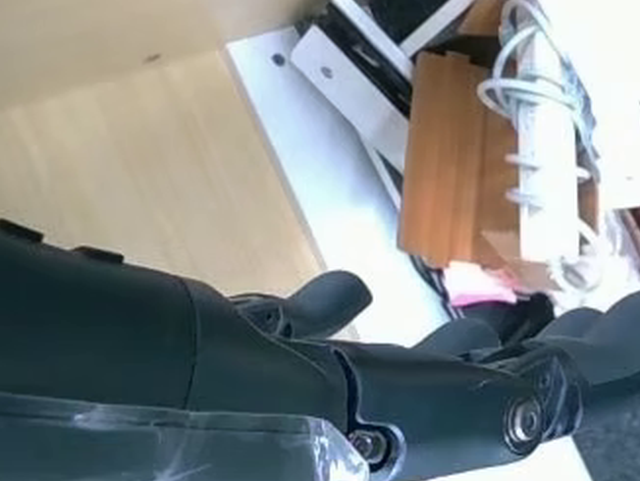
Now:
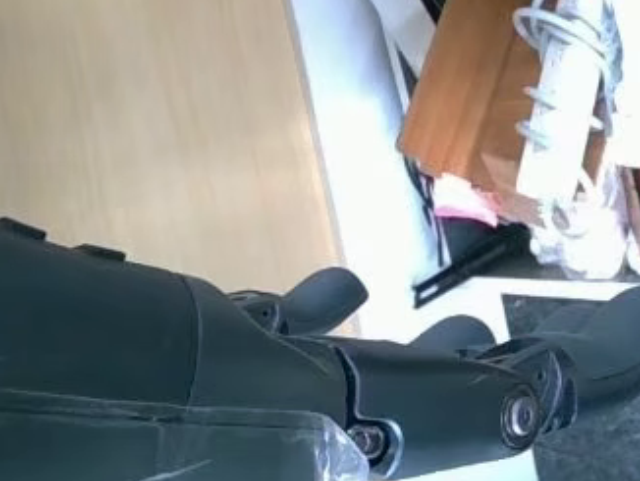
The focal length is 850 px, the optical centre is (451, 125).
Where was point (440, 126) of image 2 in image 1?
[436, 216]
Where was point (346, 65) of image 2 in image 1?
[333, 181]
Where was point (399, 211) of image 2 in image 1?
[418, 311]
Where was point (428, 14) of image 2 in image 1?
[399, 112]
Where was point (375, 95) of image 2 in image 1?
[368, 202]
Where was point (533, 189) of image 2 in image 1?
[538, 253]
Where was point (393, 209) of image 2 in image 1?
[412, 311]
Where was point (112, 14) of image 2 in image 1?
[94, 184]
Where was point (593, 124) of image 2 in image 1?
[580, 174]
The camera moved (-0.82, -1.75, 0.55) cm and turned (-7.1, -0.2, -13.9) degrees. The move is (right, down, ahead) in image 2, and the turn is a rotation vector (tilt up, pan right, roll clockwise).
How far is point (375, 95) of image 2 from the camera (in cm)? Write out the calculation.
In image 1: (368, 202)
Lens distortion: small
Without the rotation = (368, 202) rotated by (7.1, 0.2, 13.9) degrees = (368, 76)
Disparity in y = 76 - 95 = -19 px
Pixels from centre = 76 - 125 = -49 px
Depth = (focal length × move down - pixels from centre × move ahead) / disparity = (850 × (-1.75) - (-49) × 0.55) / (-19) = (-1487.5 - (-26.95)) / (-19) = -1460.55 / (-19) = 76.9 cm
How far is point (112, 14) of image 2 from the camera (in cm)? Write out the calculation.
In image 1: (94, 184)
Lens distortion: small
Without the rotation = (94, 184) rotated by (7.1, 0.2, 13.9) degrees = (105, -8)
Disparity in y = -8 - 14 = -22 px
Pixels from centre = -8 - 125 = -133 px
Depth = (focal length × move down - pixels from centre × move ahead) / disparity = (850 × (-1.75) - (-133) × 0.55) / (-22) = (-1487.5 - (-73.15)) / (-22) = -1414.35 / (-22) = 64.3 cm
